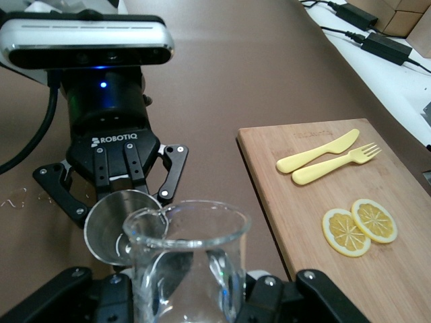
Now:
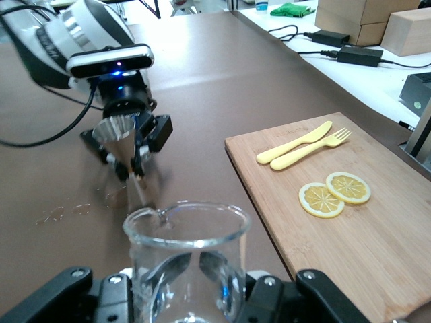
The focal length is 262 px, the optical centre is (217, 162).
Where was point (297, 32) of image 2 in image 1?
[322, 1]
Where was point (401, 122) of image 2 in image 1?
[428, 146]
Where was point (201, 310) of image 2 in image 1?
moved
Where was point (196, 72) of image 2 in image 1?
[203, 25]
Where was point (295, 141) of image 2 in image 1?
[320, 149]
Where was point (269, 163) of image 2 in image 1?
[290, 174]
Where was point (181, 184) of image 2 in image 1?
[183, 181]
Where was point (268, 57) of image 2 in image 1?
[287, 25]
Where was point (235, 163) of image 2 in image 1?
[250, 165]
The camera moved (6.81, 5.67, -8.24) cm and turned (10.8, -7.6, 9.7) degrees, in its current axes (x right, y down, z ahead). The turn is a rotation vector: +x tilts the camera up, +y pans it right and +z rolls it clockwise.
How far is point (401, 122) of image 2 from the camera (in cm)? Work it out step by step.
Match in image 1: (428, 146)
Lens distortion: small
Corrected for the turn = (428, 146) rotated by (-10.8, 7.6, -9.7) degrees = (488, 154)
Shift in x = 488 - 401 = 87 px
Pixels from centre = 488 - 217 = 271 px
Depth = (focal length · move right - pixels from centre · move ahead) / shift = (262 · 6.81 - 271 · (-8.24)) / 87 = (1784.22 - (-2233.04)) / 87 = 4017.26 / 87 = 46.2 cm
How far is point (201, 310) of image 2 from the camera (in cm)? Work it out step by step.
Match in image 1: it moved, so can't triangulate
Estimated depth ≈ 9.0 cm
